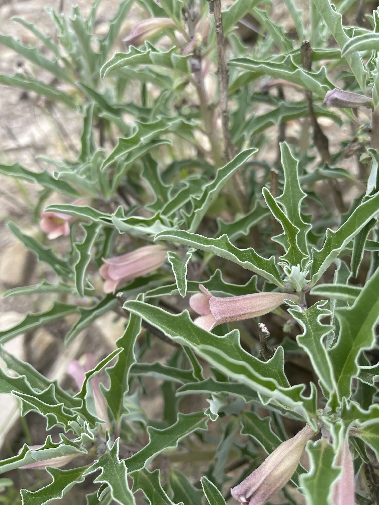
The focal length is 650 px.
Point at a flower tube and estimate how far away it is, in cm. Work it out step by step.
Position in the image: (234, 306)
Endpoints: (194, 310), (298, 298)
Size in pixels = sqrt((298 - 194)^2 + (310 - 298)^2) = 105 px
Real size: about 2.8 cm
Depth = focal length * real size / size in pixels = 650 * 2.8 / 105 = 17.3 cm
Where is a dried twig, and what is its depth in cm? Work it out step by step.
Position in the image: (317, 128)
Endpoints: (301, 43), (341, 213)
Size in pixels = sqrt((341 - 301)^2 + (213 - 43)^2) = 175 px
Real size: about 6.2 cm
Depth = focal length * real size / size in pixels = 650 * 6.2 / 175 = 23.0 cm
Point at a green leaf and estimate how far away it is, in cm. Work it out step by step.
Position in the image: (228, 355)
Endpoints: (131, 301), (314, 405)
Size in pixels = sqrt((314 - 131)^2 + (405 - 301)^2) = 210 px
Real size: about 5.0 cm
Depth = focal length * real size / size in pixels = 650 * 5.0 / 210 = 15.5 cm
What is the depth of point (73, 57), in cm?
28.1
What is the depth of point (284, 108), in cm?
23.6
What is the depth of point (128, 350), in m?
0.191
